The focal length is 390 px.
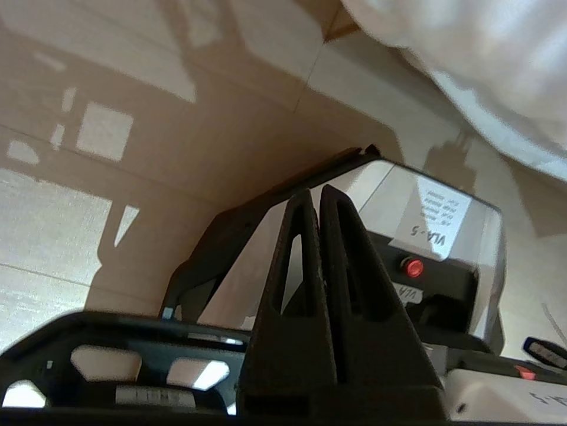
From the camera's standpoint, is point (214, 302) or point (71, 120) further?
point (71, 120)

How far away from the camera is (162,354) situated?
0.673ft

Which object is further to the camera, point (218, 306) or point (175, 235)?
point (175, 235)

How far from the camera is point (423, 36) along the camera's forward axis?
0.193 metres

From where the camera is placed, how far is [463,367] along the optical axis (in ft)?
1.078

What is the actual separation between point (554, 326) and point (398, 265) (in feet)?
2.823

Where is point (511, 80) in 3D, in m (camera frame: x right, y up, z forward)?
(0.124, 0.072, 0.209)

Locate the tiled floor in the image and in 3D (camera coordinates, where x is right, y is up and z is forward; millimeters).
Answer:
[23, 207], at (-404, 9, 598)

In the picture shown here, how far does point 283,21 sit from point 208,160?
257mm

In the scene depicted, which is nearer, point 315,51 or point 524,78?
point 524,78

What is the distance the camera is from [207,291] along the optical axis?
0.475m

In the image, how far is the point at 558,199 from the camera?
968 millimetres

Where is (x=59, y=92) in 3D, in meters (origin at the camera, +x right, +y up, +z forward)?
(-0.334, 0.179, 0.576)

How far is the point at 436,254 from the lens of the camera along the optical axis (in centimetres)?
53.8

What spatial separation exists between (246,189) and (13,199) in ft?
1.203

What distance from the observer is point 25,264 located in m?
0.618

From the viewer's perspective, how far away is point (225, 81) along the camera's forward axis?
640 millimetres

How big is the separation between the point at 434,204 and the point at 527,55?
340 millimetres
